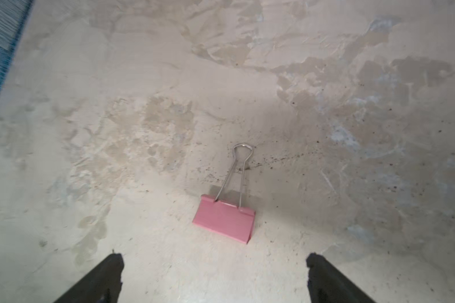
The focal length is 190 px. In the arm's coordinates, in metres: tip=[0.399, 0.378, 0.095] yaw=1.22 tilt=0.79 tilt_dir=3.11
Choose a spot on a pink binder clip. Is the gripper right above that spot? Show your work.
Pink binder clip: pixel (225, 222)
Where the gripper would land: (244, 244)
Offset right in the image ≈ -0.015 m
Offset up in the image ≈ 0.018 m
Image right, in the arm's axes = (cos(yaw), sin(yaw)) = (cos(1.22), sin(1.22)) = (0.344, 0.939)
Image up, in the arm's axes = (-sin(yaw), cos(yaw)) = (-0.939, 0.344)
Move = offset right × image right + offset up × image up = -0.015 × (0.344, 0.939) + 0.018 × (-0.939, 0.344) = (-0.022, -0.008) m
New position = tip + move = (0.399, 0.378) + (-0.022, -0.008) = (0.377, 0.370) m
Length of the move = √((-0.022)² + (-0.008)²) = 0.023 m
Lined up (within 0.02 m)? 0.023 ≥ 0.02, so no
